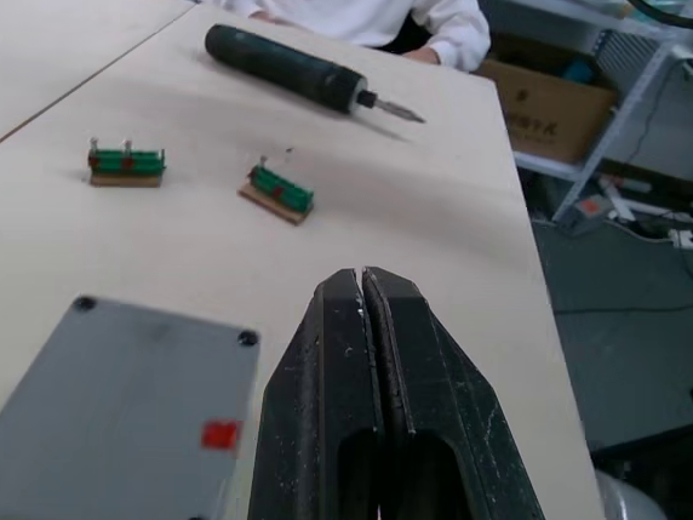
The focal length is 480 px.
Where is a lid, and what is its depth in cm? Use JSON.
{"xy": [114, 398], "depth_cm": 15.1}
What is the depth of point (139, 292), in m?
0.251
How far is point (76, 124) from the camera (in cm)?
35.2
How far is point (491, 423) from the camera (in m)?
0.061
